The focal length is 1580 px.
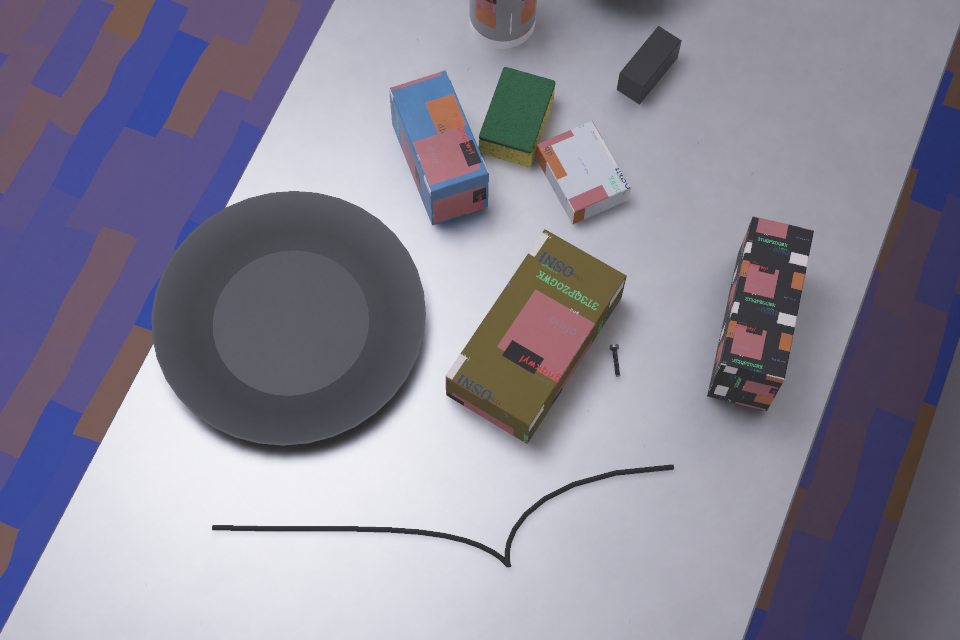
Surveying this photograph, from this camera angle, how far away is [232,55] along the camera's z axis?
2.440 metres

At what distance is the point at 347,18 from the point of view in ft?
5.487

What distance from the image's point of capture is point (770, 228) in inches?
58.49

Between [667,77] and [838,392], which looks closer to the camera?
[667,77]

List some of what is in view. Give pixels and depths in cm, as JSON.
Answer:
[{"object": "plate", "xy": [288, 318], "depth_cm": 154.2}]

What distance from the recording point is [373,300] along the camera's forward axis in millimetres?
1547

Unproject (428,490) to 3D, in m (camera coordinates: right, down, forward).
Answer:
(-0.048, 0.160, 1.483)

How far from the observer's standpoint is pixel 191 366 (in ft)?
4.961

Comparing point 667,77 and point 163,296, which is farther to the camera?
point 667,77

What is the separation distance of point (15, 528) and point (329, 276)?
33.16 inches

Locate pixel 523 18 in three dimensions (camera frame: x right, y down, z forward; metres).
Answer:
(0.045, -0.308, 1.617)

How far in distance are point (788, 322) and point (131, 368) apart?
111.8cm

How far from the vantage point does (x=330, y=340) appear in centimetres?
153.4

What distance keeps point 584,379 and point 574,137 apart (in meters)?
0.249

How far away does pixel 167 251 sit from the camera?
2.317 m

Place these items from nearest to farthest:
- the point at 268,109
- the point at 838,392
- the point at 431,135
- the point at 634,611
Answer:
the point at 634,611 → the point at 431,135 → the point at 838,392 → the point at 268,109

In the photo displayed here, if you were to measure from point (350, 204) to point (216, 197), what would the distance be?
83.0 cm

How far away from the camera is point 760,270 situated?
1470 mm
